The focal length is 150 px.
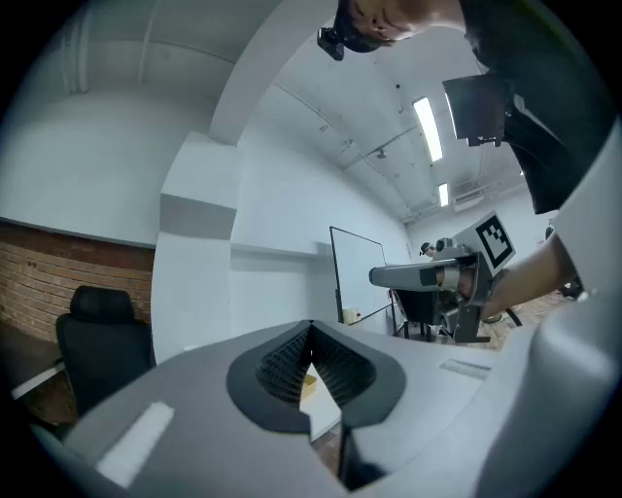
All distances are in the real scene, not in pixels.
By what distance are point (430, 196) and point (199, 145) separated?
178.69 inches

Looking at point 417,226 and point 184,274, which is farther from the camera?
point 417,226

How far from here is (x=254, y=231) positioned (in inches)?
39.93

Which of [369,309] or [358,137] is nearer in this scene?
[369,309]

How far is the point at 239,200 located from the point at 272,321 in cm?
94.8

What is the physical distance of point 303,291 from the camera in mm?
1310

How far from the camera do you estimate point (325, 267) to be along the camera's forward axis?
1.566 metres

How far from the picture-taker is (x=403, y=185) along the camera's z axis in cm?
276.5

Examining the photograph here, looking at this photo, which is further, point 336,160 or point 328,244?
point 336,160

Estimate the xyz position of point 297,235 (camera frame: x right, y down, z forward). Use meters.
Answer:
(-0.122, -0.124, 1.276)

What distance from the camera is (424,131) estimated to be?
1.641 metres

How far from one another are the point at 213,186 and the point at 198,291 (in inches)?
22.79

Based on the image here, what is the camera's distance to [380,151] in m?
1.805

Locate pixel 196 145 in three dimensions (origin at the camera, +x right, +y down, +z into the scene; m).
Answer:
(-0.713, -0.650, 0.655)

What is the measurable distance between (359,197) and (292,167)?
4.580 feet

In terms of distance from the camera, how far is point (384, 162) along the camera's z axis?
224.4cm

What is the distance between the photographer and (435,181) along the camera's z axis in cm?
258.8

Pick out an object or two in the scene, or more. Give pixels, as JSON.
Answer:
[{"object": "container", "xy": [307, 380]}]
